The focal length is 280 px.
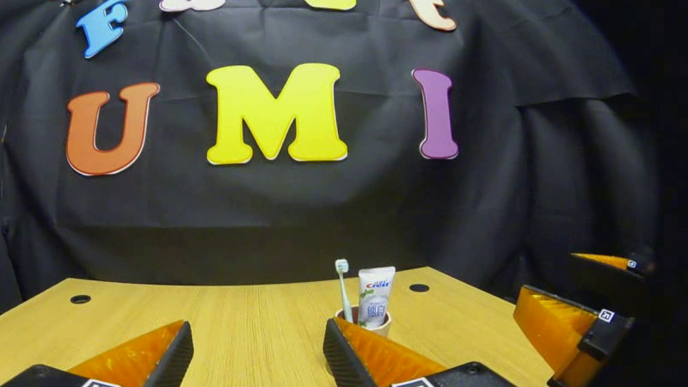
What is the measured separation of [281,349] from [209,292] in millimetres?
279

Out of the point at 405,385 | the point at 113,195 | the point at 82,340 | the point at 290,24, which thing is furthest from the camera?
the point at 290,24

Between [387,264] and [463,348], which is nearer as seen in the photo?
[463,348]

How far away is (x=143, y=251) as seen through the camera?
516 millimetres

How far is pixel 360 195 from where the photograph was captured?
715 millimetres

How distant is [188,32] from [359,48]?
19.38 inches

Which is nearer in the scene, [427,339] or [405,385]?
[405,385]

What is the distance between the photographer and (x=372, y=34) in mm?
738

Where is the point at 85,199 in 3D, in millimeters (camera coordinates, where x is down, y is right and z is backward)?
(4, -626, -456)

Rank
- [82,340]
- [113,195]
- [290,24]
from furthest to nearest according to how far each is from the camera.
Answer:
[290,24]
[113,195]
[82,340]

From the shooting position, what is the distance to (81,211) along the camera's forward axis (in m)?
0.449

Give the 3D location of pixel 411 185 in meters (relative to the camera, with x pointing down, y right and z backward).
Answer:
(-0.028, 0.197, -0.780)

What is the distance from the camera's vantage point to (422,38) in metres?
0.802

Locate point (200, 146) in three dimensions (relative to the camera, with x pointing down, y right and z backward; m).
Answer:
(-0.136, -0.336, -0.588)

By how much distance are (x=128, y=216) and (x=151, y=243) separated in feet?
0.327

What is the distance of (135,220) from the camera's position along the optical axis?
20.26 inches

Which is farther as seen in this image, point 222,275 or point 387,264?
point 387,264

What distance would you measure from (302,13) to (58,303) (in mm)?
1098

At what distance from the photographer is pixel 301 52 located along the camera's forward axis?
2.165 ft

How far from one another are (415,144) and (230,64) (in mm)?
564

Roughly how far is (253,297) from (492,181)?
0.840m

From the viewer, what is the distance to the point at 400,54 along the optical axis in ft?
2.502

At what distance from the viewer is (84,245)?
0.446m
